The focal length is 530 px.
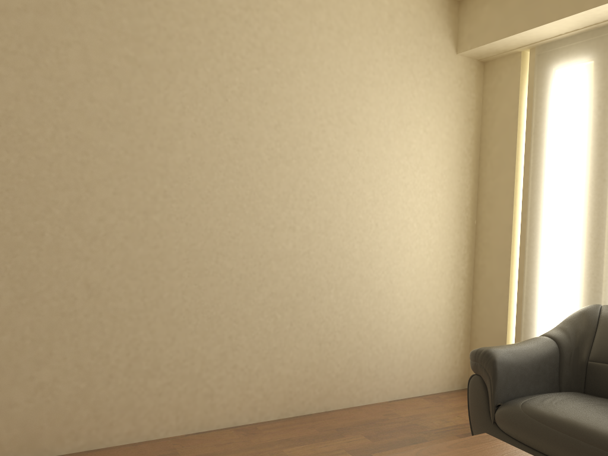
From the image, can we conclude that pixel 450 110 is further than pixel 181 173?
Yes

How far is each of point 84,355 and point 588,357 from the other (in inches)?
107

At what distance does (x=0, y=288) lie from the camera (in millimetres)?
2592

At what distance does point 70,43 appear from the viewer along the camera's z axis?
106 inches

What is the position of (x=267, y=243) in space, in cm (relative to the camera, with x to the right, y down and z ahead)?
(-23, 10, 330)

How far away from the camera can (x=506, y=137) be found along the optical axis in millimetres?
3961

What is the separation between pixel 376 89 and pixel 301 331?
1727mm

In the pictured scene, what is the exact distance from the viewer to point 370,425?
3.35 m

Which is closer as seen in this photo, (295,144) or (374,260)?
(295,144)

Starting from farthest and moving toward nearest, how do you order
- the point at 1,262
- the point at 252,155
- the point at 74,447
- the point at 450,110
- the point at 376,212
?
the point at 450,110 > the point at 376,212 > the point at 252,155 > the point at 74,447 > the point at 1,262

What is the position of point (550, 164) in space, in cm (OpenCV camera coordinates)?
(169, -44, 361)

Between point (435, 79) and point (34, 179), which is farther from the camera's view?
point (435, 79)

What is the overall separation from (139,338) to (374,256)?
1661 mm

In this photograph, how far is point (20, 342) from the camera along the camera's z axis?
2.64 m

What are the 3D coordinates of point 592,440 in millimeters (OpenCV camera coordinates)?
(1226, 903, 2240)

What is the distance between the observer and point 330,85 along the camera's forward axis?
11.4 feet

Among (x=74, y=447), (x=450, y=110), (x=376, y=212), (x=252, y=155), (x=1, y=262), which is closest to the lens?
(x=1, y=262)

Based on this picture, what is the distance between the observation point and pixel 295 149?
3.37 m

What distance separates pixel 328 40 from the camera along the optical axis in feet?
11.4

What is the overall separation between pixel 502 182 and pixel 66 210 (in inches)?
119

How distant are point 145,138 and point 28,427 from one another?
1.62 m

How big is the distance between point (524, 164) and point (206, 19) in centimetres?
241

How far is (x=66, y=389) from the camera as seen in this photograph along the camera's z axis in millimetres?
2757
